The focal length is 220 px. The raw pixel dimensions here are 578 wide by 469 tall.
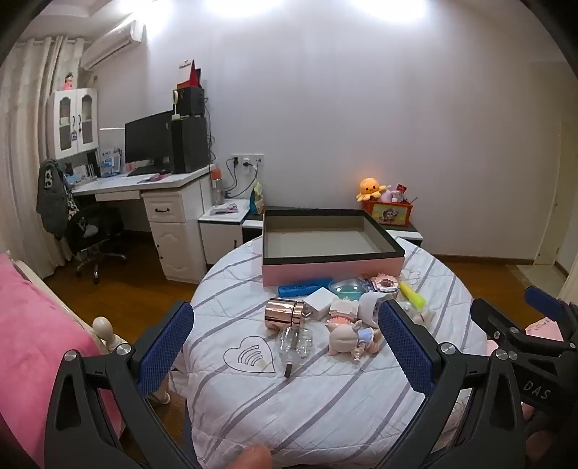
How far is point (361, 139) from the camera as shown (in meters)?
1.36

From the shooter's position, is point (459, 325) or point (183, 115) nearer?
point (459, 325)

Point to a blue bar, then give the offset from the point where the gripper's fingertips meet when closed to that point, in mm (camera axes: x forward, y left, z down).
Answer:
(303, 287), offset (246, -34, 51)

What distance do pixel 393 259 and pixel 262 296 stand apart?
10.10 inches

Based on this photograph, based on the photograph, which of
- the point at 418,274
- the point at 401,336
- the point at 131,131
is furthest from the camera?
the point at 131,131

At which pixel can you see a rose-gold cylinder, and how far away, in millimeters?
[285,313], 291 millimeters

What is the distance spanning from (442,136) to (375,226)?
140.2 cm

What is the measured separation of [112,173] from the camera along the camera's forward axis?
1.61 m

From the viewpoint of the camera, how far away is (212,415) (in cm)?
19.2

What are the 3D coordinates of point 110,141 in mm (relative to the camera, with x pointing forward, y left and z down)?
(1563, 1725, -951)

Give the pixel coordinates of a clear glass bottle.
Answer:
(294,342)

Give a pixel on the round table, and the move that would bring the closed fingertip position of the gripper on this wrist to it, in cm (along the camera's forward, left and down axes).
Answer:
[325, 407], offset (6.2, -4.7, 15.7)

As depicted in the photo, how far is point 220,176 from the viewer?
1.49 meters

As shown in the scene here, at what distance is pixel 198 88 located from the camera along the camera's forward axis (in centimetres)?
115.9

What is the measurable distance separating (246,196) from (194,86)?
89.9 centimetres

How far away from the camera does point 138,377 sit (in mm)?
52

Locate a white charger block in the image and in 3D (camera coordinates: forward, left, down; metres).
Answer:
(319, 301), at (0.334, -0.056, 0.100)

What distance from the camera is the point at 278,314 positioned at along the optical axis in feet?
0.96

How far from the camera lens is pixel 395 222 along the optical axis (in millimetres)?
1360

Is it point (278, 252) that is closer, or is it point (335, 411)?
point (335, 411)

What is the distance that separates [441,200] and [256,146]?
1.50 metres

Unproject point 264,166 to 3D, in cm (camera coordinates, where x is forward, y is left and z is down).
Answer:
(153.4, 13.8, -50.9)

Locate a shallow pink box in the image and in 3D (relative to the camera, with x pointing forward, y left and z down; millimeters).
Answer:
(332, 269), at (389, -87, 57)
